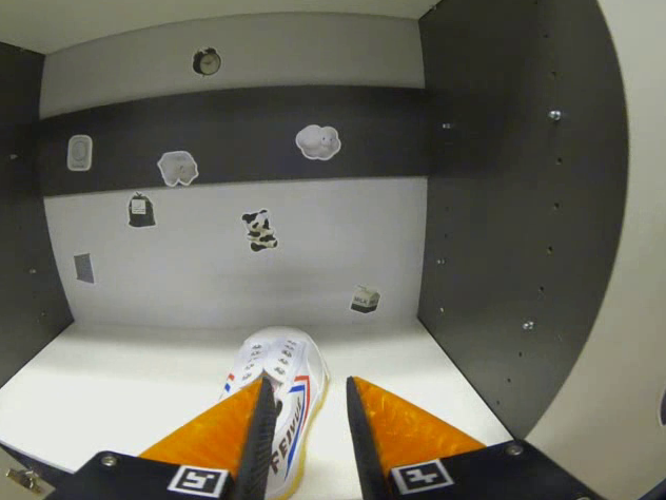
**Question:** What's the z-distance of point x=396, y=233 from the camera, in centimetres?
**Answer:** 41.1 centimetres

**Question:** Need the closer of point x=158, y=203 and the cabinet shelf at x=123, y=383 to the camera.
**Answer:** the cabinet shelf at x=123, y=383

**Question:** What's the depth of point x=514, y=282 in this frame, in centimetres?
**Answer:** 23.3 centimetres

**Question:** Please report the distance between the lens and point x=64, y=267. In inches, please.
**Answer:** 13.9 inches

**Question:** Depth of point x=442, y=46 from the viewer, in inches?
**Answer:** 11.0 inches

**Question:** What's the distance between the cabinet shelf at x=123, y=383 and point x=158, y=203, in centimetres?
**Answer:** 24.1 centimetres

